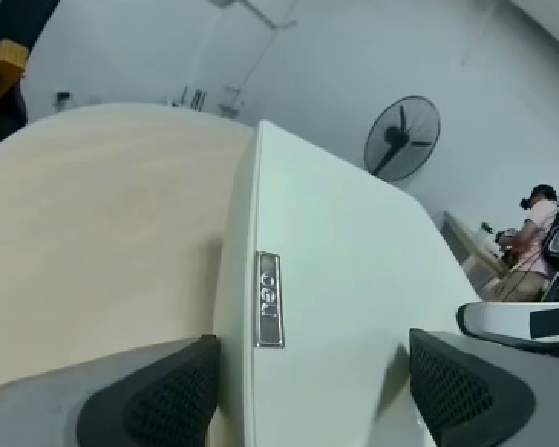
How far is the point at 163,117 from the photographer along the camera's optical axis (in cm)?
50.3

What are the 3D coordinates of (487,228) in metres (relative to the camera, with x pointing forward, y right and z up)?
(1.617, 1.878, -0.053)

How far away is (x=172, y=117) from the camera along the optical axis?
53.2cm

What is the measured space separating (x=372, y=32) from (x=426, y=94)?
0.792 meters

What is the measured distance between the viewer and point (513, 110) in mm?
1406

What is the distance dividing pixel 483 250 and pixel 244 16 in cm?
268.3

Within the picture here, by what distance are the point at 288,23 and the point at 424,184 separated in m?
2.197

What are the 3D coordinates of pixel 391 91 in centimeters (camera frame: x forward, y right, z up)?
(185.3, 103.1, 126.8)

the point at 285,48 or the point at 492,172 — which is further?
the point at 285,48

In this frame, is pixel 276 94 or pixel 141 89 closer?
pixel 141 89

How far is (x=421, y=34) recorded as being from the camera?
1.546 metres

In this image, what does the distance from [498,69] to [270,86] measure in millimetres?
2317

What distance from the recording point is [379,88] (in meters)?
1.887

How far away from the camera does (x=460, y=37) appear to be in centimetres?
140.4

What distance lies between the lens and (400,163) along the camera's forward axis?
5.971ft

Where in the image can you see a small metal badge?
(268, 303)

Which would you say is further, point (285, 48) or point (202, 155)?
point (285, 48)

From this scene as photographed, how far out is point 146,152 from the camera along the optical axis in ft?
1.135
